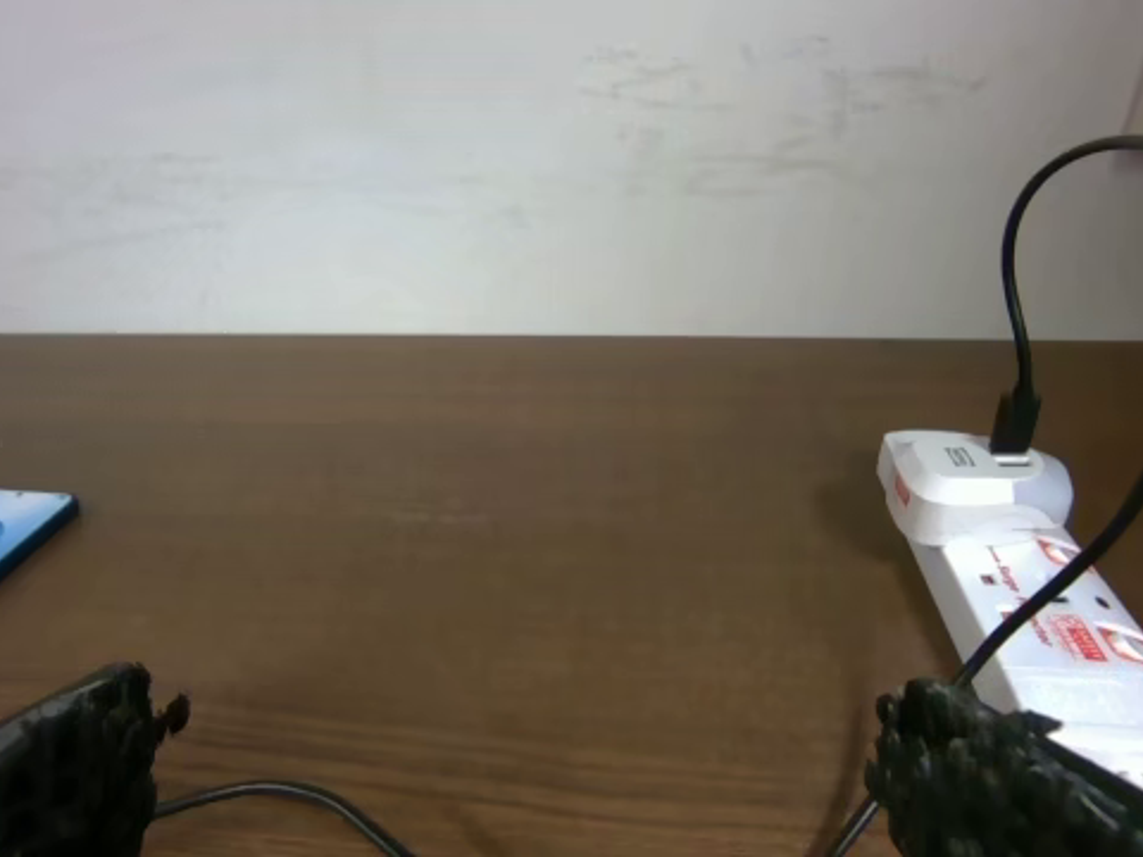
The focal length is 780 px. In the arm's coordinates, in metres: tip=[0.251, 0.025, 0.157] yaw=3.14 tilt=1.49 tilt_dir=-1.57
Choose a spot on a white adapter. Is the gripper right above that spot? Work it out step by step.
White adapter: at (1077, 670)
Spot straight below the gripper: below the image
Offset right in the image ≈ 0.194 m
Offset up in the image ≈ 0.137 m
Image right, in the arm's axes = (cos(yaw), sin(yaw)) = (cos(3.14), sin(3.14)) = (-1.000, 0.002)
Image up, in the arm's axes = (-sin(yaw), cos(yaw)) = (-0.002, -1.000)
Move = offset right × image right + offset up × image up = 0.194 × (-1.000, 0.002) + 0.137 × (-0.002, -1.000) = (-0.194, -0.137) m
Goal = tip + move = (0.251, 0.025) + (-0.194, -0.137) = (0.057, -0.112) m
Length of the move = √((-0.194)² + (-0.137)²) = 0.237 m
Lined up (within 0.02 m)? 0.237 ≥ 0.02, so no
